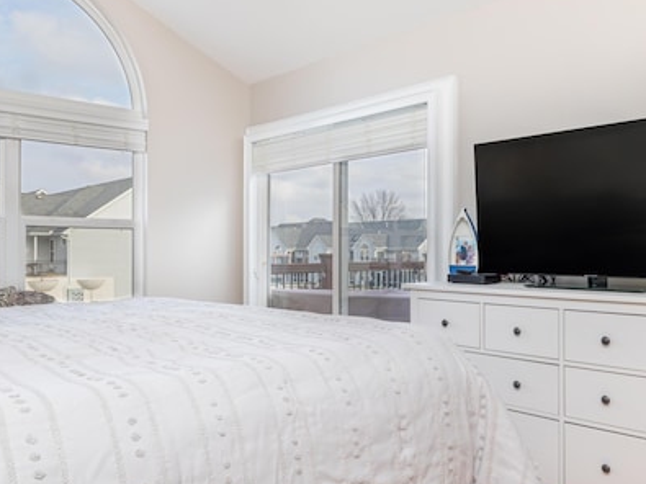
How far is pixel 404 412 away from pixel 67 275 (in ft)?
10.1

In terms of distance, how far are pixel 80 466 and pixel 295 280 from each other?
3.54 meters

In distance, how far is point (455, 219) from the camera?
3347 mm

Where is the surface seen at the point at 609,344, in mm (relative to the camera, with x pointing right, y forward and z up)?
(1064, 2325, -383)

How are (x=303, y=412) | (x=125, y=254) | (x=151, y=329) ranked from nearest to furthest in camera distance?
1. (x=303, y=412)
2. (x=151, y=329)
3. (x=125, y=254)

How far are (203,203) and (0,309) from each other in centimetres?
206

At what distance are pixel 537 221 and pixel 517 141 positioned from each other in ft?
1.27

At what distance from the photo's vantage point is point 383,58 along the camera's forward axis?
12.4ft

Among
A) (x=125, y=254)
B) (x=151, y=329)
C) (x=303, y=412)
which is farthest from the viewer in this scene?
(x=125, y=254)

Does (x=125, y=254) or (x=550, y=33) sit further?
(x=125, y=254)

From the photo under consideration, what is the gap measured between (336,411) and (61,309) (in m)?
1.70

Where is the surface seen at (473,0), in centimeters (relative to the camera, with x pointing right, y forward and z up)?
(80, 329, 128)

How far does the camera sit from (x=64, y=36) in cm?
388

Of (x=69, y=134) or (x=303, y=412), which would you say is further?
(x=69, y=134)

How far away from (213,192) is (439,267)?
6.37 ft

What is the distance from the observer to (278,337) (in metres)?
1.61

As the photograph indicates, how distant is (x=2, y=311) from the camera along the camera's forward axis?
2.53 metres

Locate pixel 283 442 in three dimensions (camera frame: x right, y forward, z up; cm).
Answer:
(-8, 117, -39)

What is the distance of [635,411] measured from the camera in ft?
7.42

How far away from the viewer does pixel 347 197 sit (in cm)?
411

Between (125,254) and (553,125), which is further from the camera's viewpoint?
(125,254)

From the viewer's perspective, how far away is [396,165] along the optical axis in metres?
3.80

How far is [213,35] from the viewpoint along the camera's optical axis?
14.0 ft
